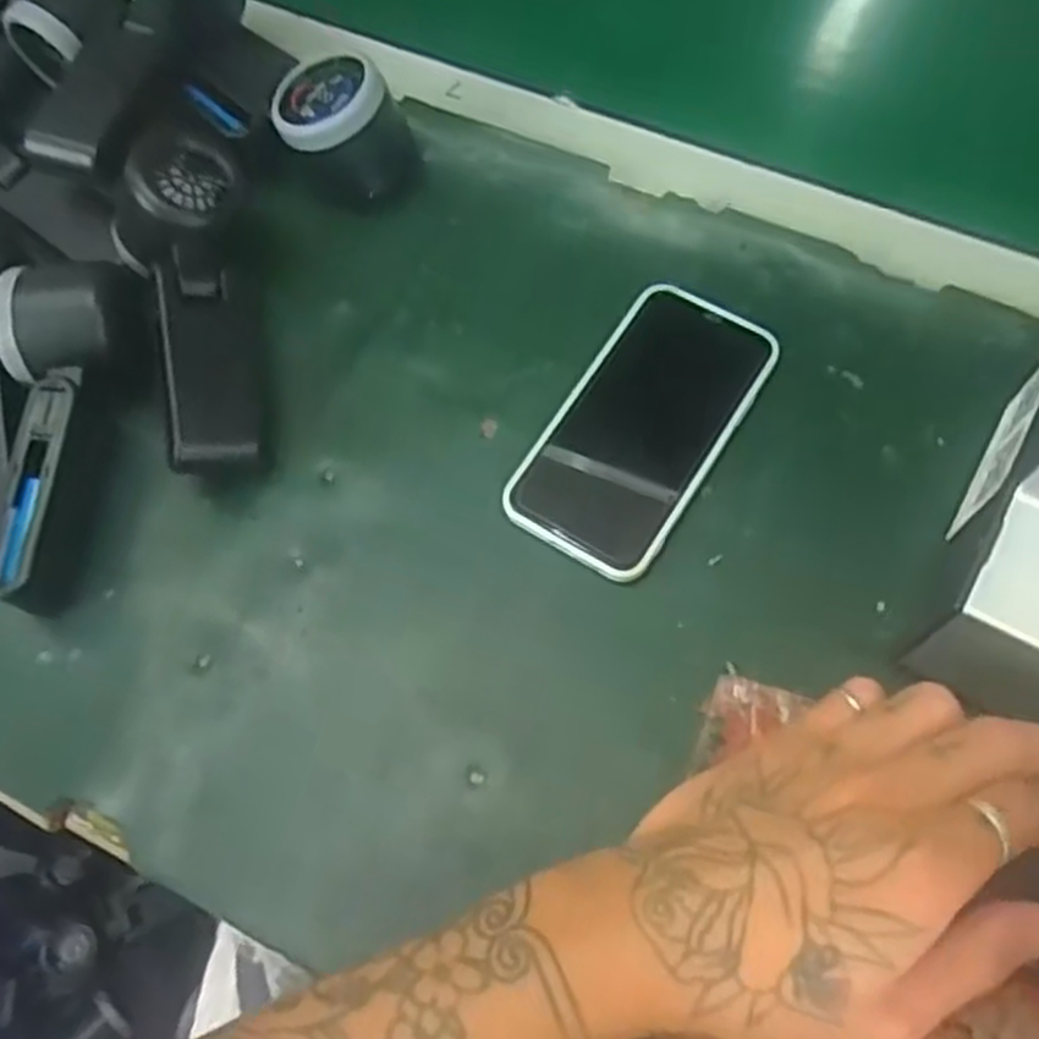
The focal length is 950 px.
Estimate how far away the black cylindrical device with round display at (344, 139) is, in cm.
49.0
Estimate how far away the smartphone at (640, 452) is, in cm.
44.3
